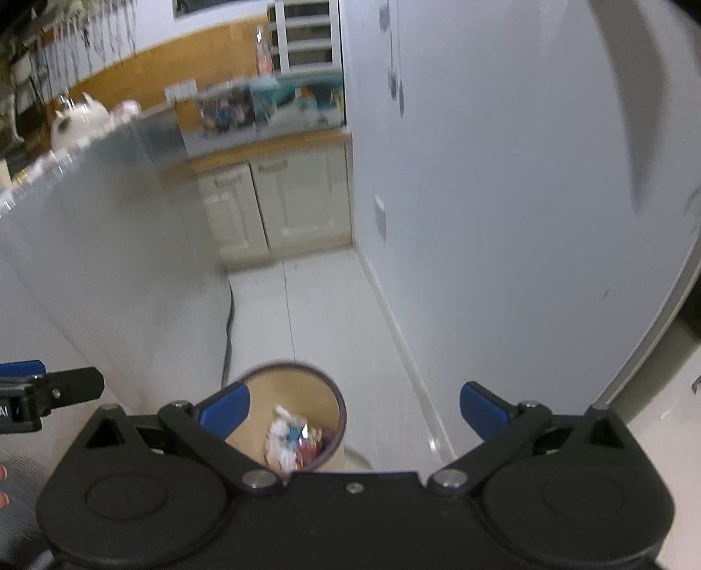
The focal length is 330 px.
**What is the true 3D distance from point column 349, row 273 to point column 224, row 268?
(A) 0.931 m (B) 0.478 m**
(B)

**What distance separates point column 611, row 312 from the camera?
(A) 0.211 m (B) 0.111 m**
(A)

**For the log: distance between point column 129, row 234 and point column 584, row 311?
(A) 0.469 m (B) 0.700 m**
(B)

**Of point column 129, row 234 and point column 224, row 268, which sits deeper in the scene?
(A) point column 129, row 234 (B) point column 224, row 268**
(B)

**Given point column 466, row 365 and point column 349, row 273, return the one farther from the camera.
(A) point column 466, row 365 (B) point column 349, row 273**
(B)

